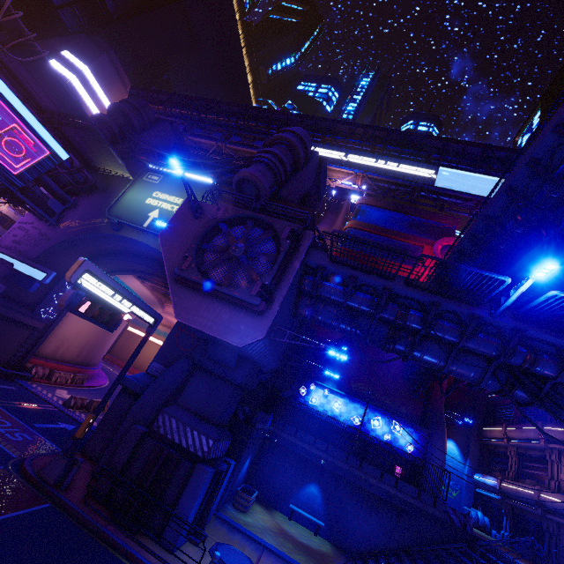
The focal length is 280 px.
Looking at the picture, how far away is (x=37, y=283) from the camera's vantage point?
57.1 ft

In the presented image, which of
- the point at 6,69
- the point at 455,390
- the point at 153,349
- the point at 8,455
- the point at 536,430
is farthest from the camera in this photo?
the point at 153,349

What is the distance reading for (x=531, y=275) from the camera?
30.2 ft

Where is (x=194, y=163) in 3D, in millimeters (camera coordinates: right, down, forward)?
(-8726, -11795, 28062)

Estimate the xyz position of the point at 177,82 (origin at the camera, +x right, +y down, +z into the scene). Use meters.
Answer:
(-29.42, -56.23, 79.44)

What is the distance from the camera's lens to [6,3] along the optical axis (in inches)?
481

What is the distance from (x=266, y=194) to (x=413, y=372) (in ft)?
72.9

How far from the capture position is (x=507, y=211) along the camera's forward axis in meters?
14.0

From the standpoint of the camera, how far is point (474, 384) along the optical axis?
12.7 metres

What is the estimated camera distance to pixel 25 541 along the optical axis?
25.8ft

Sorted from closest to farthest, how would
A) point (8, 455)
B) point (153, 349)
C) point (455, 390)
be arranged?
point (8, 455)
point (455, 390)
point (153, 349)

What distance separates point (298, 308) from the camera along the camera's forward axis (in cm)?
1459

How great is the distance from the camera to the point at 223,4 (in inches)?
2566

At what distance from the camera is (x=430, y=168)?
39750 mm

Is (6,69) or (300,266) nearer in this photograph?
(300,266)

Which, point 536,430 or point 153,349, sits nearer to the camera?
point 536,430

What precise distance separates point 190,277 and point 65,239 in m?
16.6

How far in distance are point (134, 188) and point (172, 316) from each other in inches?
1137

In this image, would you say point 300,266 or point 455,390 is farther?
point 455,390

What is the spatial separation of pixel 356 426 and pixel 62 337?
2867cm

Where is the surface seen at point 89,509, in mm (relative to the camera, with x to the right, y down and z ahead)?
(-6945, 8217, 10172)

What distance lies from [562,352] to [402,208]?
3217cm

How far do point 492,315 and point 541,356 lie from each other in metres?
2.68
